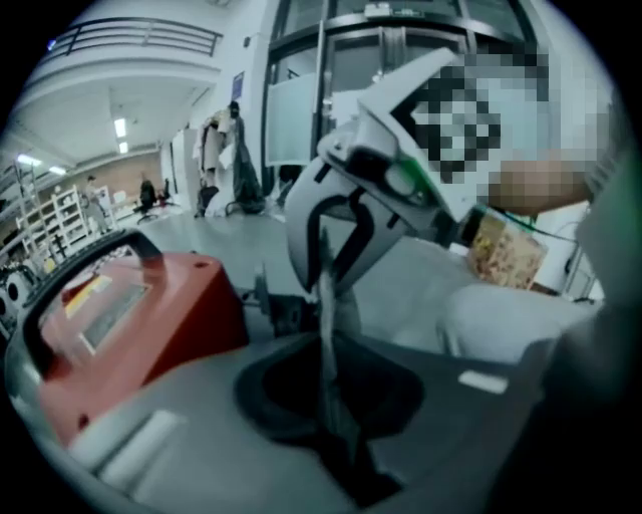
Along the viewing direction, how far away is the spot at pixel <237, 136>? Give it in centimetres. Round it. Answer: Roughly 137 centimetres from the viewpoint.
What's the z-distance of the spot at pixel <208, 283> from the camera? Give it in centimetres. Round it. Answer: About 8 centimetres.
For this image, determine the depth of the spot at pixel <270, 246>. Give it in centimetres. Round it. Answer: About 106 centimetres from the camera.
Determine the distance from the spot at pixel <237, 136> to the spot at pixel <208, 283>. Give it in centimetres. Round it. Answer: About 218 centimetres apart.
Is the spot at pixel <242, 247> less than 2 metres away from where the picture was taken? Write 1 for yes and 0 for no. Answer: 1
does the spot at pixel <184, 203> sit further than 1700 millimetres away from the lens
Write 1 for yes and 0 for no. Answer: 1
